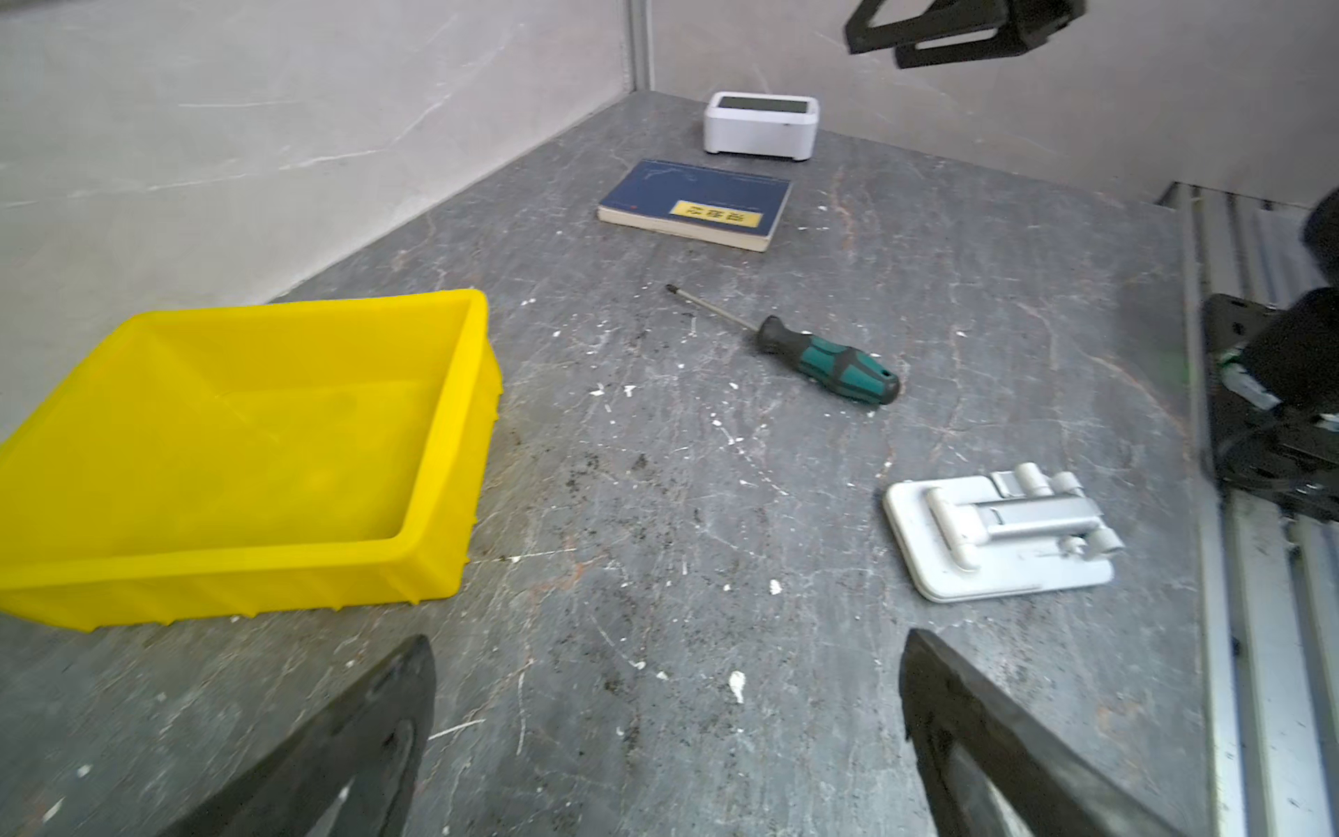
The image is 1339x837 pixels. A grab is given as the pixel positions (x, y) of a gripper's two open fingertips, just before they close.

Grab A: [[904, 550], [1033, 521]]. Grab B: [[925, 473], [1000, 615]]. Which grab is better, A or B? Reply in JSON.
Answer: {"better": "B", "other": "too_narrow"}

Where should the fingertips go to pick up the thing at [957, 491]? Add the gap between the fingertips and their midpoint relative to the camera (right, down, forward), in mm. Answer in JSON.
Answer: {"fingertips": [[946, 469], [1025, 616]], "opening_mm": 87, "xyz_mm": [185, 73, 277]}

